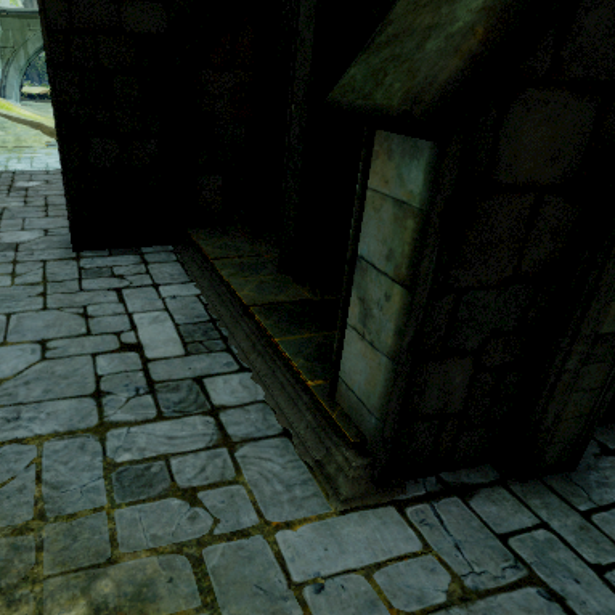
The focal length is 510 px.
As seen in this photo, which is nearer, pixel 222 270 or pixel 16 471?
pixel 16 471

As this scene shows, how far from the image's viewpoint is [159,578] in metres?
2.74

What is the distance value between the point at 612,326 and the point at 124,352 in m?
4.09

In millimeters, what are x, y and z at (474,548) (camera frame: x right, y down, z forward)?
(1036, 1542, 3281)

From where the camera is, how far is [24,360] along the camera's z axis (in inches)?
187

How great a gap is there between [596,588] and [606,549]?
36 centimetres

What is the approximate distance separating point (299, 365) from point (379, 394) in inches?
46.4

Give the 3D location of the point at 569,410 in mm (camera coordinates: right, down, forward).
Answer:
(1751, 735, 3759)

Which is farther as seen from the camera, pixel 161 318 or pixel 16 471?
pixel 161 318

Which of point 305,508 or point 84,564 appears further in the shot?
point 305,508

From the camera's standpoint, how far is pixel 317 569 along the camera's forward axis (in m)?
2.98

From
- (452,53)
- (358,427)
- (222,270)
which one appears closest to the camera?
(452,53)

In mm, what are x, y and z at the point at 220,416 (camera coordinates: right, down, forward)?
(-758, 947, 4253)

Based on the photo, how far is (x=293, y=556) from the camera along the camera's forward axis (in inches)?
119

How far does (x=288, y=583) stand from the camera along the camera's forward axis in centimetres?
285

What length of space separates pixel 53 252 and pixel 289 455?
224 inches

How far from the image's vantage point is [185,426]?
13.4 feet

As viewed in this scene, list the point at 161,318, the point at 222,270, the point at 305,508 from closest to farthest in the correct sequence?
1. the point at 305,508
2. the point at 161,318
3. the point at 222,270

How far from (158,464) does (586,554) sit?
9.51 ft

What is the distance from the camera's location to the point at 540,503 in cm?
376

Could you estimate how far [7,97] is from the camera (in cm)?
3105

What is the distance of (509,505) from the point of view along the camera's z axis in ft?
12.1

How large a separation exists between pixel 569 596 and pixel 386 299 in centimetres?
203
